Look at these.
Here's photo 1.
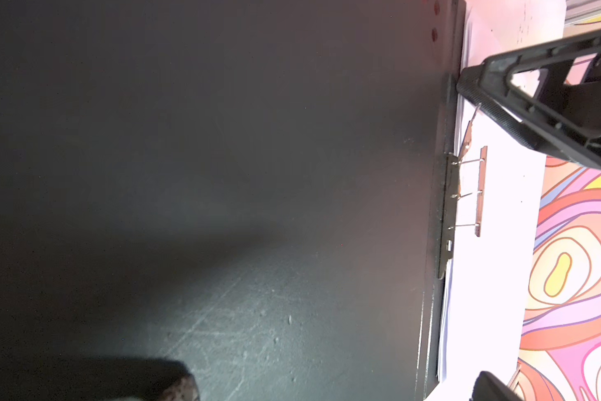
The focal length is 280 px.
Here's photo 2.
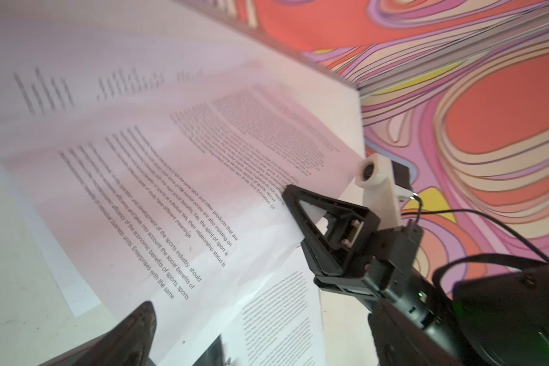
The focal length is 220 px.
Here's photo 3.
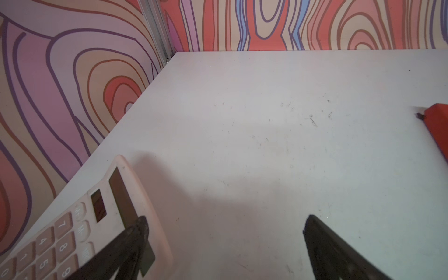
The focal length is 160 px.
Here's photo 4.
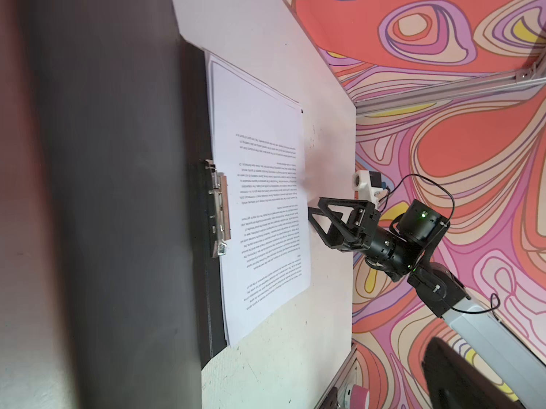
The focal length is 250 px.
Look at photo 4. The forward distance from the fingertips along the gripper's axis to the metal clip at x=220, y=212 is 18.8 centimeters.
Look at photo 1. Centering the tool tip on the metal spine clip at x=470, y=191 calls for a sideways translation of 13.8 centimeters to the right.
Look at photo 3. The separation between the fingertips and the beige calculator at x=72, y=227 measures 15.5 centimeters.
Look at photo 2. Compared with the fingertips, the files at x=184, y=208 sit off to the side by 6.5 centimeters to the left.
